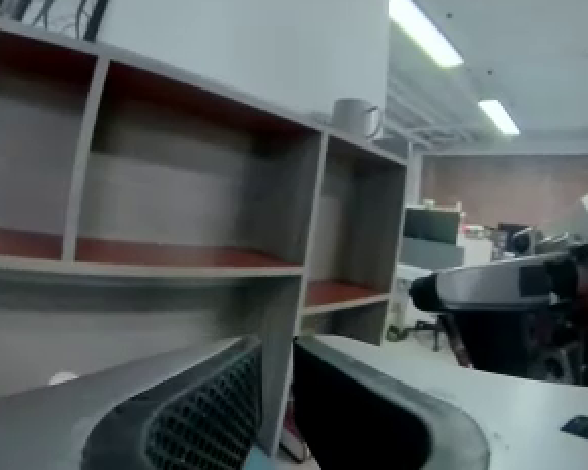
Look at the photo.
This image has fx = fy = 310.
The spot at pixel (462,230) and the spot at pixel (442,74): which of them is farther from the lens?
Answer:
spot at pixel (442,74)
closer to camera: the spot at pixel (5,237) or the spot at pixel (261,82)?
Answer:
spot at pixel (5,237)
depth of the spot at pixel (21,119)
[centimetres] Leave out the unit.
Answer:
28.1
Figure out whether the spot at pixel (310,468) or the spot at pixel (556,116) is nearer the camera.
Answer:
spot at pixel (310,468)
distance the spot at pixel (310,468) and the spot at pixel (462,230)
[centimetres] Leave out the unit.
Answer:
252.2
